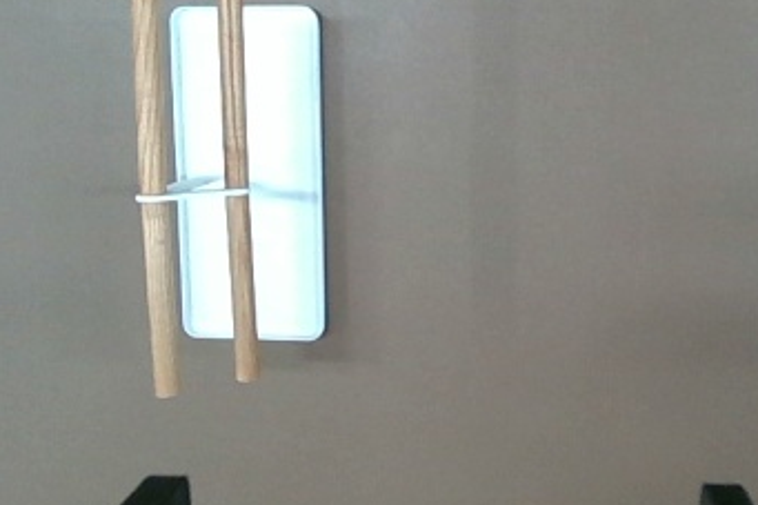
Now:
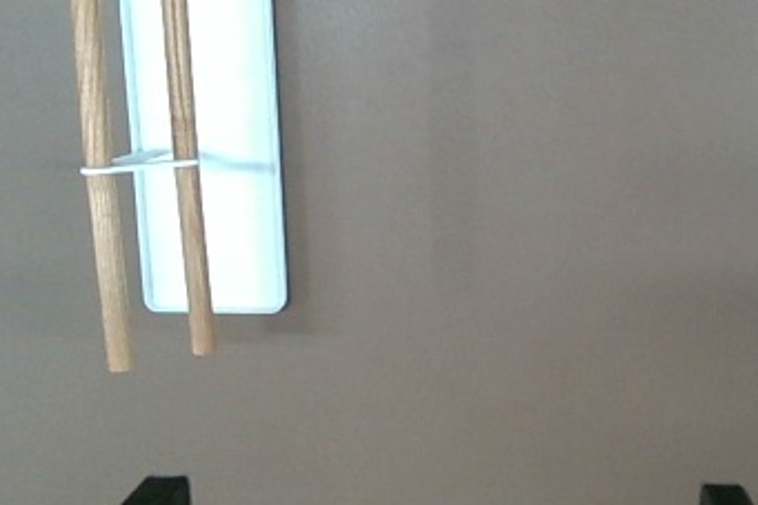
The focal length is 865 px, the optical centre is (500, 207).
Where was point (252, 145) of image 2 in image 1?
[296, 175]
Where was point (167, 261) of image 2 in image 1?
[210, 287]
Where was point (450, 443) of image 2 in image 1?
[483, 473]
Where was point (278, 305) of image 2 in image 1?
[317, 333]
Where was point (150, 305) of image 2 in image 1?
[188, 330]
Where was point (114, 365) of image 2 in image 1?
[161, 391]
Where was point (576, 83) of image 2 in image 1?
[617, 119]
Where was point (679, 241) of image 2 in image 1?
[715, 276]
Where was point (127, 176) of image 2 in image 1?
[175, 204]
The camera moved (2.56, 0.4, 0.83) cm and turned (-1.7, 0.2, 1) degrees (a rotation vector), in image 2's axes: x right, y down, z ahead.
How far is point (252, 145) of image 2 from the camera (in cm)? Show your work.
Same point in image 1: (296, 175)
Lens distortion: small
Without the rotation = (296, 175) rotated by (1.7, -0.2, -1) degrees = (292, 153)
Parallax in x = 292 - 252 = 40 px
Pixels from centre = 292 - 500 = -208 px
Depth = (focal length × move right - pixels from centre × move ahead) / parallax = (865 × 2.56 - (-208) × 0.83) / 40 = (2214.4 - (-172.64)) / 40 = 2387.04 / 40 = 59.7 cm
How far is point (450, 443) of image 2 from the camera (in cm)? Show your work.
Same point in image 1: (483, 473)
Lens distortion: small
Without the rotation = (483, 473) rotated by (1.7, -0.2, -1) degrees = (485, 445)
Parallax in x = 485 - 450 = 35 px
Pixels from centre = 485 - 500 = -15 px
Depth = (focal length × move right - pixels from centre × move ahead) / parallax = (865 × 2.56 - (-15) × 0.83) / 35 = (2214.4 - (-12.45)) / 35 = 2226.85 / 35 = 63.6 cm
